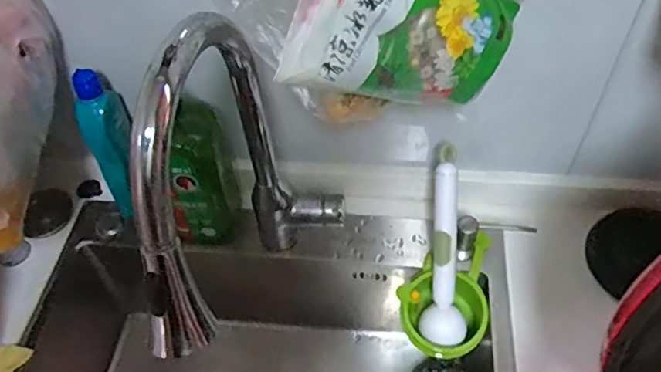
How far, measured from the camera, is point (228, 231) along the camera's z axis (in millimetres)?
766

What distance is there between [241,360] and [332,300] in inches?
14.91

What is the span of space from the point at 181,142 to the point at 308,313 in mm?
369

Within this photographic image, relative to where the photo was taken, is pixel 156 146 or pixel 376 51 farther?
pixel 376 51

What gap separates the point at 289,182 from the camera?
0.80 meters

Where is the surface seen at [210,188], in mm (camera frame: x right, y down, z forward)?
(-146, 3, 697)

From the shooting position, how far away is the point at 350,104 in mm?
569

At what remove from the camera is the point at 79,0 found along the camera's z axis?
71.4cm

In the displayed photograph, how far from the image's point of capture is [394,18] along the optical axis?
486 millimetres

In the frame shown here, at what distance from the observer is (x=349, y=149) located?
33.11 inches

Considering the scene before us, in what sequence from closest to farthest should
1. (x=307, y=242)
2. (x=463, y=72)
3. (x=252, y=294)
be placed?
(x=463, y=72) → (x=307, y=242) → (x=252, y=294)

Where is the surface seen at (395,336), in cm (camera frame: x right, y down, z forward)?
(10.1, 23.2, 88.6)

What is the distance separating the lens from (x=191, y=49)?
431mm

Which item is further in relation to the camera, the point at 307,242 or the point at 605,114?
the point at 307,242

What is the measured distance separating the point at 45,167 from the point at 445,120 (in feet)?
1.92

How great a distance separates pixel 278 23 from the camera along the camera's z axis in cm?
53.8

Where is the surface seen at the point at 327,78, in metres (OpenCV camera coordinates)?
(-0.002, -0.097, 0.516)

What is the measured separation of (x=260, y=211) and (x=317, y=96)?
0.20 meters

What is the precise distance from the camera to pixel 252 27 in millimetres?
539

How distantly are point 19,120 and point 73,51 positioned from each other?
17.4cm

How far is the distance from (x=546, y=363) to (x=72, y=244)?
64.2 centimetres

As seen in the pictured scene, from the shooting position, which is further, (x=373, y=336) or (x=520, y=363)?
(x=373, y=336)

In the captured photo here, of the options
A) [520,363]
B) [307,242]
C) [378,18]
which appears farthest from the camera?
[307,242]
